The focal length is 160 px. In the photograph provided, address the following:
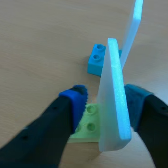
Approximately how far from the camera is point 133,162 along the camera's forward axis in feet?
0.452

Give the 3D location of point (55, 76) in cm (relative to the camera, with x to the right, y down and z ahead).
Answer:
(-3.2, -0.8, 17.8)

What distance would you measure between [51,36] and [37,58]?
39mm

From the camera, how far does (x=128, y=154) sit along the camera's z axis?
5.54 inches

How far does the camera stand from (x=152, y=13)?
0.831 feet

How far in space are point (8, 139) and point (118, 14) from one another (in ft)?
0.743

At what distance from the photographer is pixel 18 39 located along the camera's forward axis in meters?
0.203

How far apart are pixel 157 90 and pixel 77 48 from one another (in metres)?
0.110

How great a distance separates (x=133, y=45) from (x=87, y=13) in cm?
8.9

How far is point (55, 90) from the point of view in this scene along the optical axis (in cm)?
17.0

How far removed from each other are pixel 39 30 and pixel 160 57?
0.551 feet

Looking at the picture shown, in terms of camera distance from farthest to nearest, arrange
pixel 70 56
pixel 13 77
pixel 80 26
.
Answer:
pixel 80 26, pixel 70 56, pixel 13 77

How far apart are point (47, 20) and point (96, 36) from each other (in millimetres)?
73

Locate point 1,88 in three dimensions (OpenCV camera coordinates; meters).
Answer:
(-0.086, 0.005, 0.166)

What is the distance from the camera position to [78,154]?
0.139m

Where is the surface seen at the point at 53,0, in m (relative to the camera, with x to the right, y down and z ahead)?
(-0.049, -0.134, 0.249)

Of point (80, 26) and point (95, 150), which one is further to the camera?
point (80, 26)

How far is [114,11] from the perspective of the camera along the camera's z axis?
0.247 metres

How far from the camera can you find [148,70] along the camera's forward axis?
7.53 inches

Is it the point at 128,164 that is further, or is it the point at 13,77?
the point at 13,77

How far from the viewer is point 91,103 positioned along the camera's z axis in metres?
0.164

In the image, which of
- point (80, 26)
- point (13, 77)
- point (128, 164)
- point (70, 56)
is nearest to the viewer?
point (128, 164)

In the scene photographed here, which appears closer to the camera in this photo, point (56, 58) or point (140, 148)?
point (140, 148)
